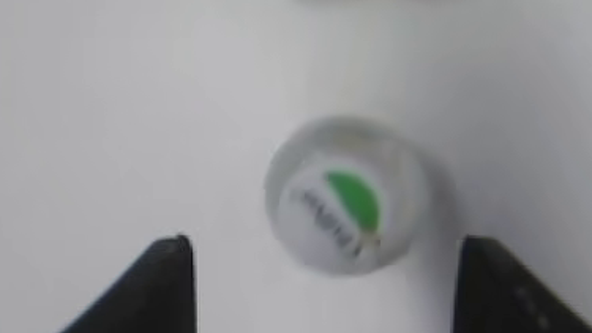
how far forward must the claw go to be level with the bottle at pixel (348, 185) ~0.085 m
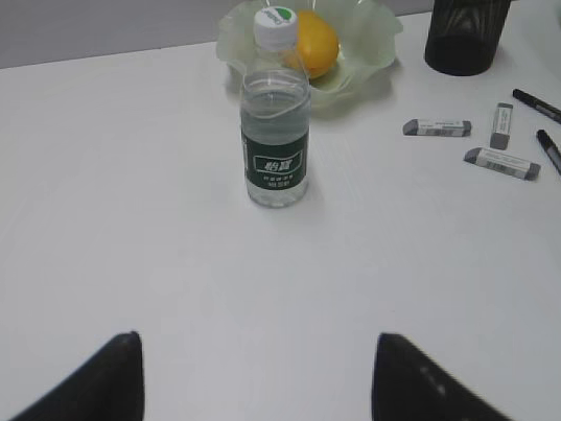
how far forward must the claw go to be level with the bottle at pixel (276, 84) ~0.314 m
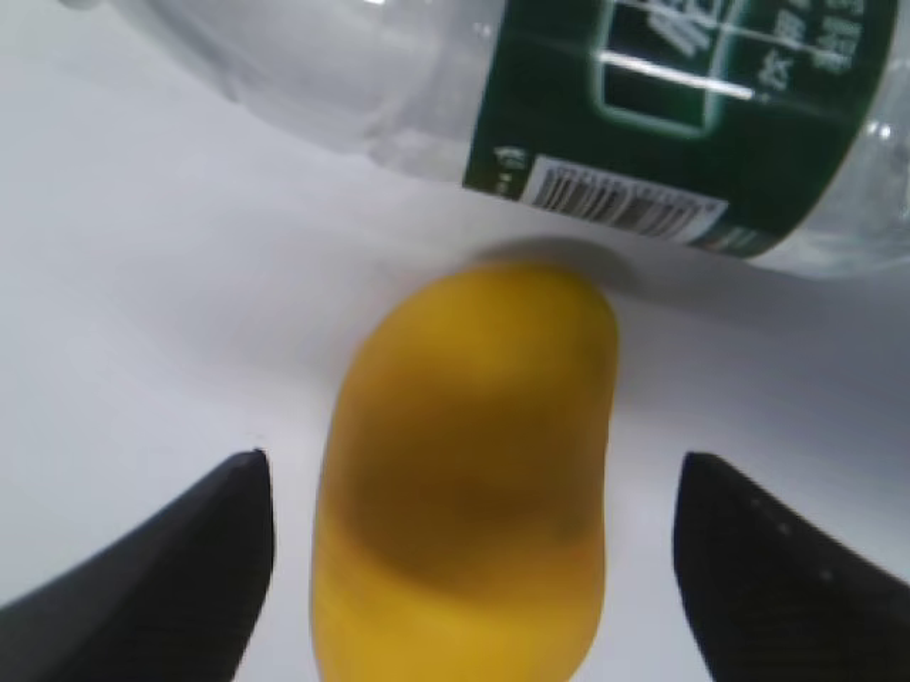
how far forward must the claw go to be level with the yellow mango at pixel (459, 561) ~0.008 m
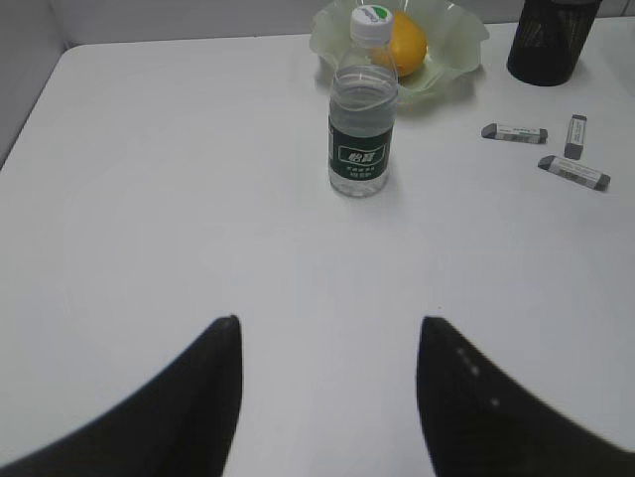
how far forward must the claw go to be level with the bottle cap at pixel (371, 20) ~0.293 m
